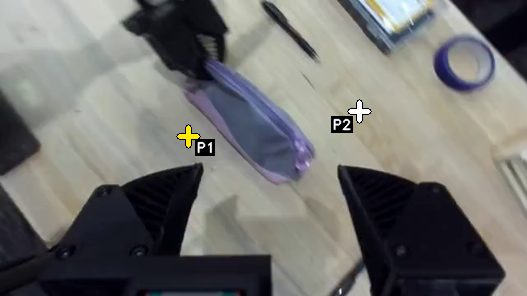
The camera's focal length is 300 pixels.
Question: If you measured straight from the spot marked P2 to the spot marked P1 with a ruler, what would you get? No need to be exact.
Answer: 11 in

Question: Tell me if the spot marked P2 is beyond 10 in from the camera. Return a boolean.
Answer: true

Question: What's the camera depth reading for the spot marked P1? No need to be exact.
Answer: 18 in

